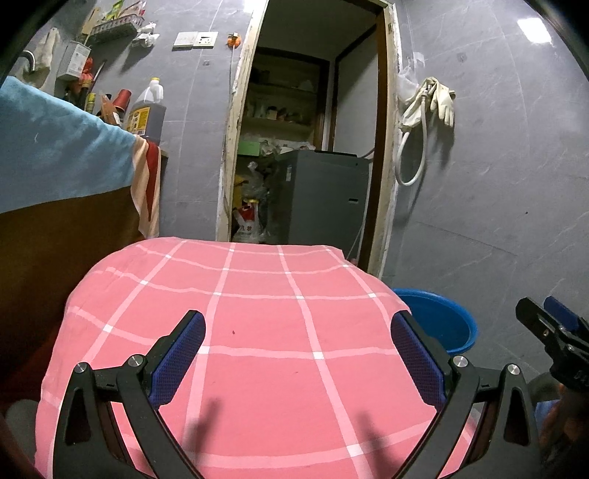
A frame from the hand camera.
Work out which of the surface at (124, 162) and the surface at (358, 231) is closer to the camera.

The surface at (124, 162).

Who is nearer to the camera, the surface at (337, 327) or the surface at (342, 175)?

The surface at (337, 327).

Can you tell me which is farther away, the surface at (216, 282) or the surface at (137, 283)?

The surface at (216, 282).

how far away is the surface at (358, 231) from the surface at (337, 327)

48.6 inches.

distance from camera to the surface at (360, 297)?

12.0 inches.

